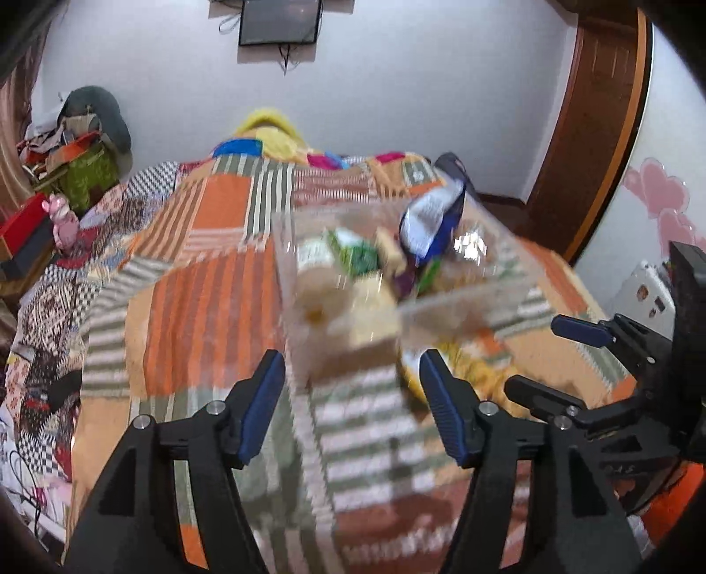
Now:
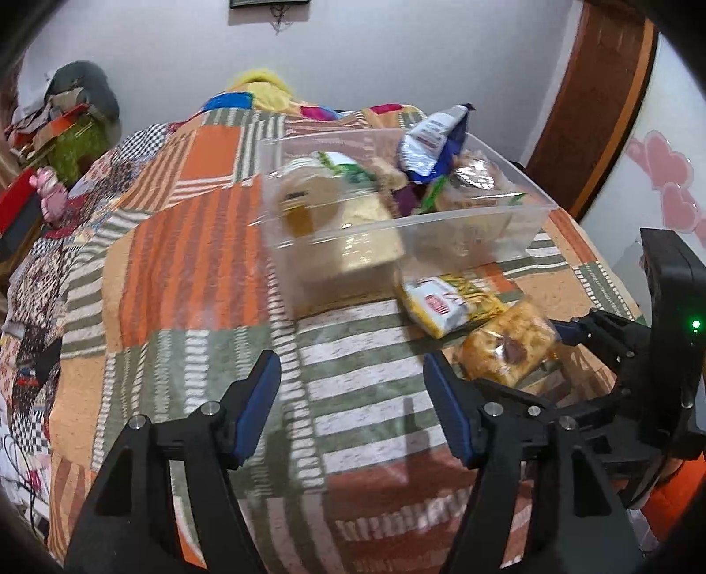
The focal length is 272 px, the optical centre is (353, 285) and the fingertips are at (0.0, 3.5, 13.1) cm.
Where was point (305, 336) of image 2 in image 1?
[318, 399]
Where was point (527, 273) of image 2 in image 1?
[517, 332]
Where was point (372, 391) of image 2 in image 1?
[374, 444]
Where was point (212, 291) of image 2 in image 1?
[233, 354]
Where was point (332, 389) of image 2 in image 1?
[340, 442]
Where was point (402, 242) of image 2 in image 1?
[401, 325]
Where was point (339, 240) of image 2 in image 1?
[348, 328]
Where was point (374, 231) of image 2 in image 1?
[378, 317]
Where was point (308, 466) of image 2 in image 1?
[320, 504]
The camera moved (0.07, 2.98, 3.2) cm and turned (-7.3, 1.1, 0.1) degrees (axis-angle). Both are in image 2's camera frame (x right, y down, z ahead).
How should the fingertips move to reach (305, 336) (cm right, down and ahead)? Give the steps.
Same point in image 1: (318, 399)
Lens distortion: too large to triangulate
Estimated depth ≈ 18.3 cm
Right of the camera = (x - centre x) × depth / focal length = (305 - 353) × 18.3 / 272 = -3.2 cm
Down from the camera = (y - centre y) × depth / focal length = (336 - 285) × 18.3 / 272 = 3.4 cm
From the fingertips = (right, down, depth) - fingertips = (-3.2, 3.4, 18.3) - (0.0, 3.5, 13.1) = (-3.2, -0.1, 5.2) cm
Between the fingers? no
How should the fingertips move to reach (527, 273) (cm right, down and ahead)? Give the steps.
Same point in image 1: (517, 332)
Lens distortion: too large to triangulate
Estimated depth ≈ 23.5 cm
Right of the camera ≈ 17.7 cm
Down from the camera ≈ -1.2 cm
From the fingertips = (right, down, depth) - fingertips = (17.7, -1.2, 23.5) - (0.0, 3.5, 13.1) = (17.7, -4.7, 10.4) cm
Between the fingers? no
